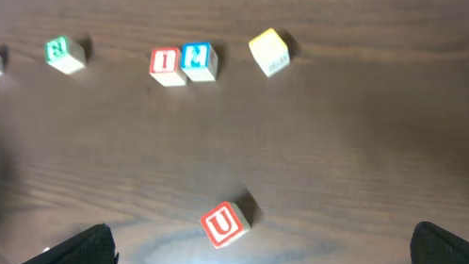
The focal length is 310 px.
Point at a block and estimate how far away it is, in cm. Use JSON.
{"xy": [226, 226], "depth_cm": 26.7}
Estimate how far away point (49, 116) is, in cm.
37.5
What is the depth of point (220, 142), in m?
0.322
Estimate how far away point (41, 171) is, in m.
0.356
